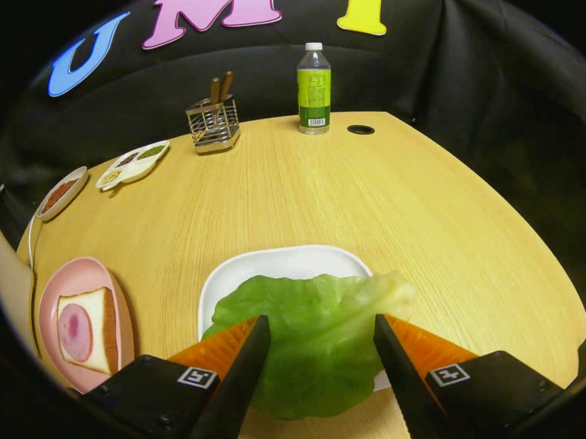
Is the green-labelled bottle @ column 313, row 88 located more distant from the camera compared to the surface at column 267, row 369?
Answer: Yes
i need the depth for the white tray @ column 277, row 260
(Unit: cm)
Answer: 19.1 cm
How much extra depth does the surface at column 138, row 220 have over the surface at column 272, row 346? (Unit: cm)
Answer: 14.6 cm
How much distance separates the camera from the surface at column 312, row 356? (Unit: cm)
Answer: 11.0 cm
What's the distance to the surface at column 469, row 143 from the camera position? (Unit: cm)
Answer: 54.4 cm
does the surface at column 502, row 160 sit further than 100 cm away from the lens
Answer: No
how far apart the surface at column 473, row 224 and the green-labelled bottle @ column 313, row 88
(Unit: cm)
Answer: 34.9 cm
